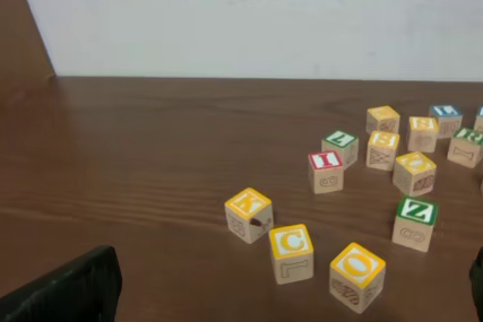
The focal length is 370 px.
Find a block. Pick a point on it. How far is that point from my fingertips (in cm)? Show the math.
Where the fingertips would meet: pixel (288, 267), depth ≈ 9.5 cm
Block: pixel (359, 266), depth ≈ 25.7 cm
Ahead = object depth - fingertip depth = 25.7 - 9.5 = 16.2 cm
Right of the fingertips ≈ 4.8 cm
Down from the fingertips ≈ 5.6 cm
Straight-line distance = √(ahead² + right² + down²) = √(16.2² + 4.8² + 5.6²) = 17.8 cm
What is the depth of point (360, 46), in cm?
58.5
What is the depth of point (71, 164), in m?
0.431
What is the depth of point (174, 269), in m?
0.297
